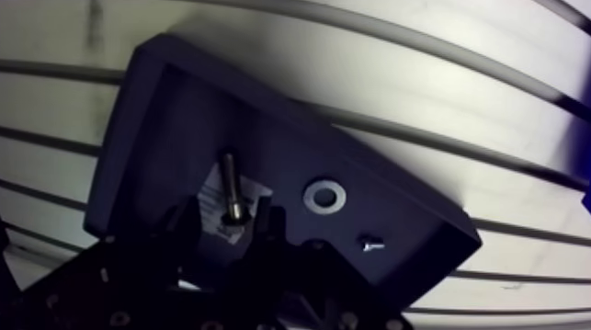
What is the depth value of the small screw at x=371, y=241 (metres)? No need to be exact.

0.21 m

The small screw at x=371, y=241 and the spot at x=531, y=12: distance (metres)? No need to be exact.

0.17 m

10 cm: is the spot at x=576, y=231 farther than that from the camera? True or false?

True

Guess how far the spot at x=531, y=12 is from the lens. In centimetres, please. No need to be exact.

14 cm

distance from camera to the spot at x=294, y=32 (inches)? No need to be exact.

6 in

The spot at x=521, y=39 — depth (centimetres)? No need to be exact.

15 cm

